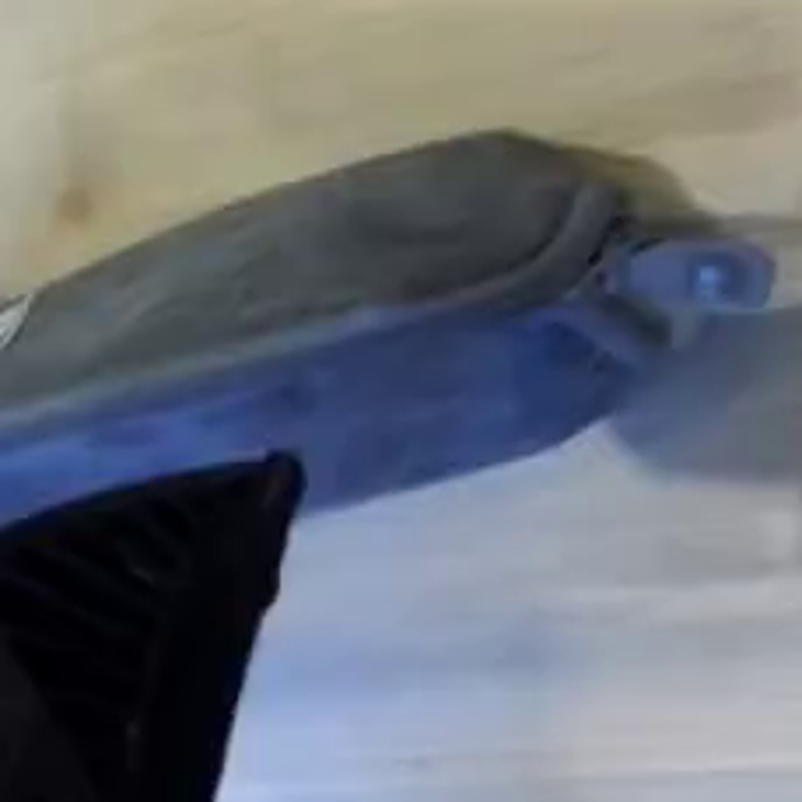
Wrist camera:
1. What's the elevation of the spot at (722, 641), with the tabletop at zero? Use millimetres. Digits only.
0
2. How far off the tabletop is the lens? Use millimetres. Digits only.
345
